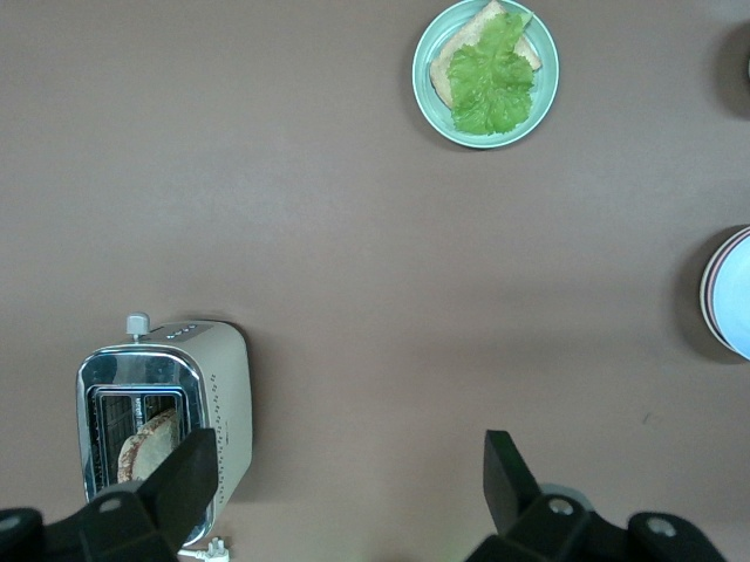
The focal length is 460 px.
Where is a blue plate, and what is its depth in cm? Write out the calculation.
Position in the image: (733, 278)
Edges: (731, 249), (731, 345)
Span in the image = 345 - 249 = 96 px
Actual span ~ 13.2 cm
Depth = focal length * actual span / span in the image = 460 * 13.2 / 96 = 63.2 cm
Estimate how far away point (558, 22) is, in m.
0.627
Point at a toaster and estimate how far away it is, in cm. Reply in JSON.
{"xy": [181, 371], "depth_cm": 51.4}
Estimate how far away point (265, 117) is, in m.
0.653
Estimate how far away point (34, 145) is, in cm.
66.6
